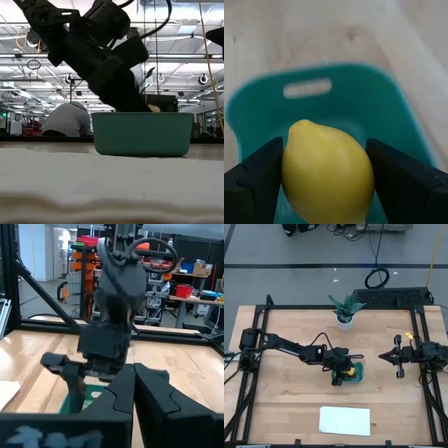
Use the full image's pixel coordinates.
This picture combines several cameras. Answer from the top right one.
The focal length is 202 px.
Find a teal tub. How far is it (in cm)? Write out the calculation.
Location: (396, 112)
Edge pixels: (225, 110), (412, 115)
Apparent size = sqrt((412 - 225)^2 + (115 - 110)^2) = 187 px
Actual size: about 10.7 cm
Depth = focal length * actual size / apparent size = 202 * 10.7 / 187 = 11.6 cm
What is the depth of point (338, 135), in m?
0.096
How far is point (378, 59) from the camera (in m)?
0.206
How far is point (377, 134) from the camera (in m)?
0.150
